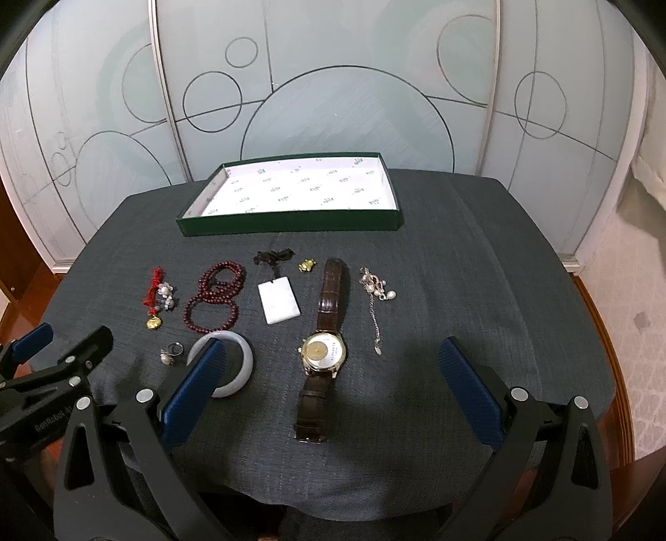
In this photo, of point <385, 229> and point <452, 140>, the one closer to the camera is point <385, 229>.
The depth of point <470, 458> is 14.6 centimeters.
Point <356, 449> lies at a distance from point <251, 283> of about 21.0 centimeters.
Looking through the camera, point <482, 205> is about 39.6 centimeters away.
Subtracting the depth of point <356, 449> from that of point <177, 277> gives 13.5 centimeters.
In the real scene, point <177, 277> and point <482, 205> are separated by 50.1 centimeters, point to point.
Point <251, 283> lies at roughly 29.0 centimeters from the camera.
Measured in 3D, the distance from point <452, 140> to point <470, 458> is 57.4 centimeters.
